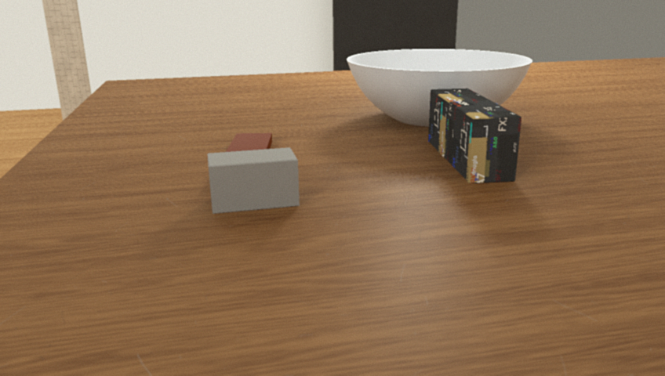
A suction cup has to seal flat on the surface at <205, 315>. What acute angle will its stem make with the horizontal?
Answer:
90°
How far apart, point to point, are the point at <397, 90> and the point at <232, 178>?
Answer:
21.2 cm
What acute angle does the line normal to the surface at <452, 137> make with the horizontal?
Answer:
0°
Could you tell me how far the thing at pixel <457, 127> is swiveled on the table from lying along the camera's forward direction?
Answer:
5°
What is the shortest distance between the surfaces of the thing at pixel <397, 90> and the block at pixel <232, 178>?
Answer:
16.0 cm
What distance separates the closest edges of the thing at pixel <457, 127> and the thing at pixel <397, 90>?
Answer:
0.8 cm
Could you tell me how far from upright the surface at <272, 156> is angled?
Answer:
90°
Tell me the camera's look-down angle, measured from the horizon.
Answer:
19°
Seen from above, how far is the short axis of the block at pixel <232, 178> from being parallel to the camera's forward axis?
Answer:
13°
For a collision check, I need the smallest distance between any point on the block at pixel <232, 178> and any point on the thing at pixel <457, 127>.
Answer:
11.3 cm
